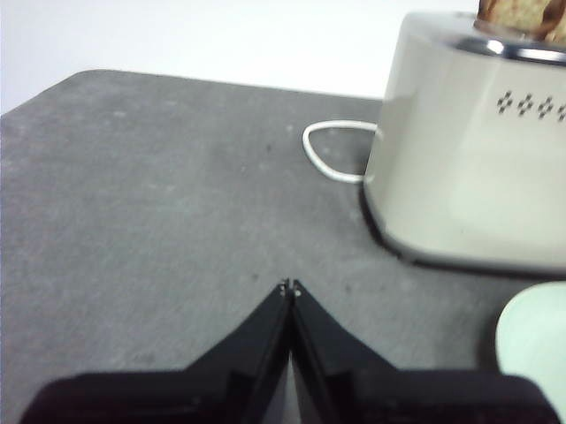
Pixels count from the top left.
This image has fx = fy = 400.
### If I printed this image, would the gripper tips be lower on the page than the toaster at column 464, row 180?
Yes

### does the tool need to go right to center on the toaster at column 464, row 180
Yes

